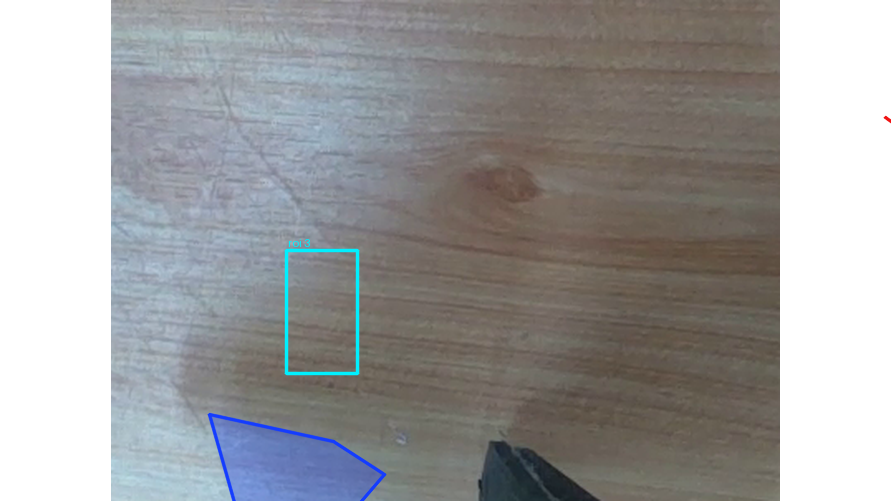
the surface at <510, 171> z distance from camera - 0.146 m.
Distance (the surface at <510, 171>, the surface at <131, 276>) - 0.060 m.
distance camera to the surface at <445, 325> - 0.152 m.
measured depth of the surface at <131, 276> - 0.160 m.
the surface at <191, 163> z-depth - 0.154 m.
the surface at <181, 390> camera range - 0.162 m.
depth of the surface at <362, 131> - 0.148 m.
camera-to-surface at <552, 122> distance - 0.143 m.
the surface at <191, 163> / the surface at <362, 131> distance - 0.026 m.
